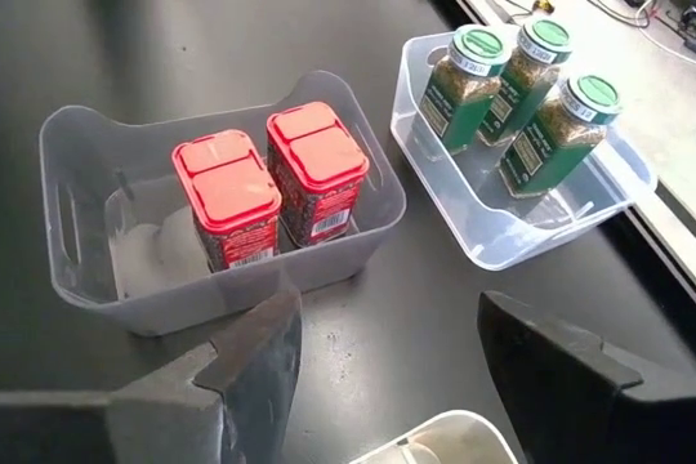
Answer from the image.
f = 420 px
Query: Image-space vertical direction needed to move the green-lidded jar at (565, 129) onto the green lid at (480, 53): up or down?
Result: up
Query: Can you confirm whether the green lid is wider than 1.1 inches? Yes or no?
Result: yes
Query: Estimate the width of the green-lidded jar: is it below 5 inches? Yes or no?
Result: yes
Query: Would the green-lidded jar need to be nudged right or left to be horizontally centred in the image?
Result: left
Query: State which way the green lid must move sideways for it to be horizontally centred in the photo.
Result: left
